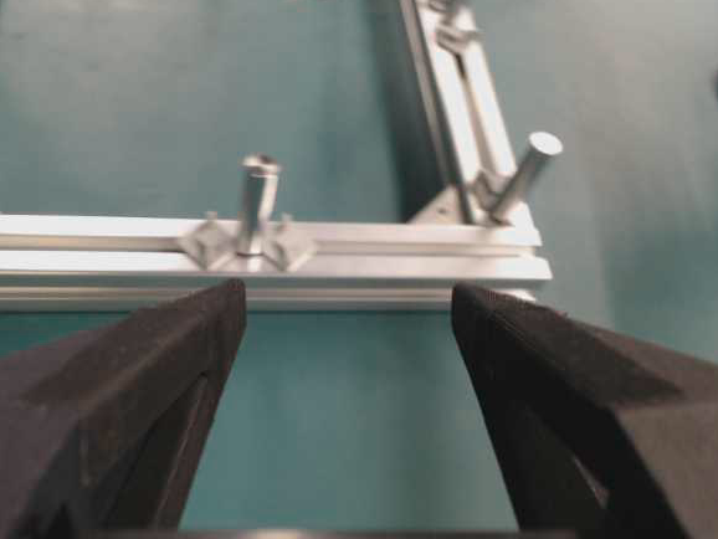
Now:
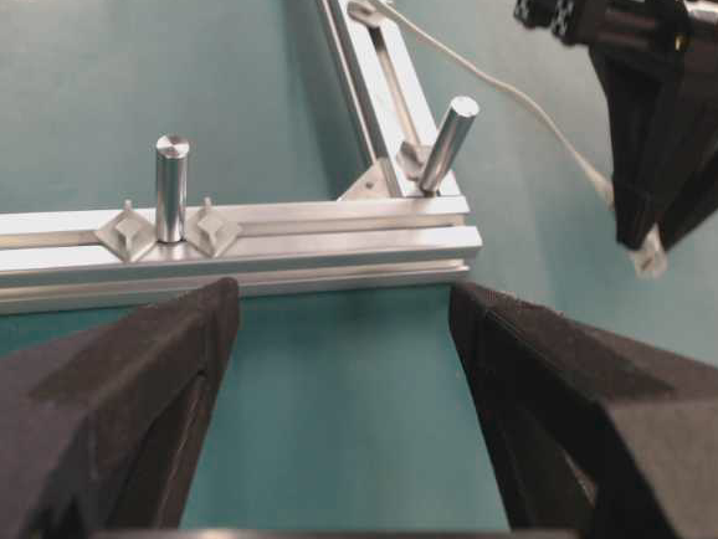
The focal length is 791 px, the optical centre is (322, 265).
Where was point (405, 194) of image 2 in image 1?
[476, 222]
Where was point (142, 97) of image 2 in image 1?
[228, 109]
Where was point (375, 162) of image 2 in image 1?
[450, 189]
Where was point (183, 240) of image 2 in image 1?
[260, 253]
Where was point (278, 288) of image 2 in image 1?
[346, 306]
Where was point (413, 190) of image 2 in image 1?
[484, 219]
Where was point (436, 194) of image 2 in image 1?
[508, 225]
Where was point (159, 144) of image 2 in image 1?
[246, 162]
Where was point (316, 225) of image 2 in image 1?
[387, 248]
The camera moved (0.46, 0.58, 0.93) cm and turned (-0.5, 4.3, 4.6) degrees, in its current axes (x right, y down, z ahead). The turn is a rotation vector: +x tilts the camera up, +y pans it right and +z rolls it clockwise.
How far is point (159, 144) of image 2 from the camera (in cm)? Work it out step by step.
Match in image 1: (246, 162)
Lens distortion: small
Corrected for the turn = (246, 162) rotated by (0.5, -4.3, -4.6) degrees = (177, 163)
Parallax in y = 163 - 144 = 19 px
Pixels from centre = 163 - 265 = -102 px
Depth = (focal length * move down - pixels from centre * move ahead) / parallax = (791 * 0.58 - (-102) * 0.93) / 19 = (458.78 - (-94.86)) / 19 = 553.64 / 19 = 29.1 cm
